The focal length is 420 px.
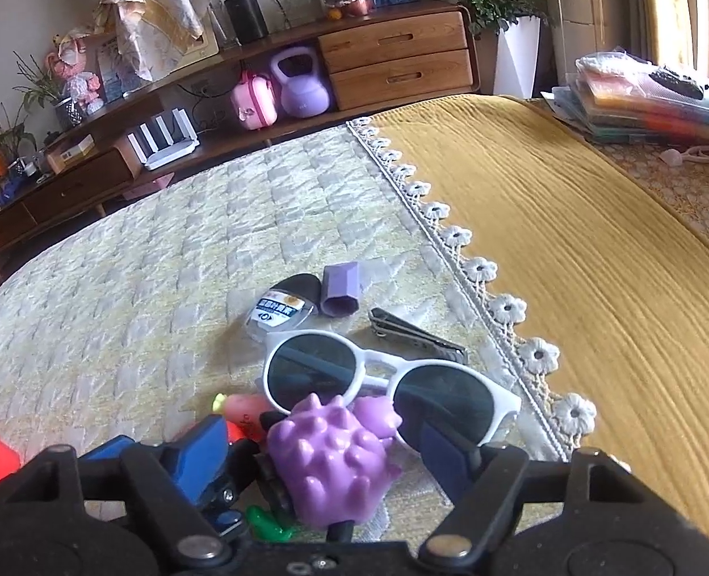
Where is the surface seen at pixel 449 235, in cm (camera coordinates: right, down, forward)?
(6.2, -3.5, 27.2)

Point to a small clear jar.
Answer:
(281,311)

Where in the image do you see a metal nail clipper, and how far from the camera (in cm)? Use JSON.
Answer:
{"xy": [415, 331], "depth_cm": 20.8}

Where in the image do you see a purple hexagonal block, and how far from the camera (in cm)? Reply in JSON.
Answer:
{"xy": [342, 289], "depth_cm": 23.5}

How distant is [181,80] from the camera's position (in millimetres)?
1339

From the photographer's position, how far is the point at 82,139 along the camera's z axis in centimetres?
142.5

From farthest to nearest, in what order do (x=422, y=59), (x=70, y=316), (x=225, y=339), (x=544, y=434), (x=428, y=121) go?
1. (x=422, y=59)
2. (x=428, y=121)
3. (x=70, y=316)
4. (x=225, y=339)
5. (x=544, y=434)

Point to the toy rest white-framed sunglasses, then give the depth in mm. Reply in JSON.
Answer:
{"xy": [381, 379], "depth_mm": 183}

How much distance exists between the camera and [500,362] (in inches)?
7.70

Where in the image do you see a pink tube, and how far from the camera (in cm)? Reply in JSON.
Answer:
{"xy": [244, 411], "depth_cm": 18.7}

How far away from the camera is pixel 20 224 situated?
149.4 cm

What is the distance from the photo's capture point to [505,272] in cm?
24.0

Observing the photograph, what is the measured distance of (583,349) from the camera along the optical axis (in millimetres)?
189

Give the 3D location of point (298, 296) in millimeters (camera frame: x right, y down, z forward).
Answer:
(-32, 5, 241)

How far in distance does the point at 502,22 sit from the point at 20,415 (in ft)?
5.23

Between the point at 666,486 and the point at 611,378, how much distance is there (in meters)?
0.06

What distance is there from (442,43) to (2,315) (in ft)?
4.76

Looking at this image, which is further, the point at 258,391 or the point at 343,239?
the point at 343,239

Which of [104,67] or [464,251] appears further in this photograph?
[104,67]

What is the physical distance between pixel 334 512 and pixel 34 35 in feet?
7.06

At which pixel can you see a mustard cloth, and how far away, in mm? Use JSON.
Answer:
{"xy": [619, 308], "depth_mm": 200}

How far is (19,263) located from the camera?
1683 millimetres

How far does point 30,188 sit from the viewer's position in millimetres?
1424
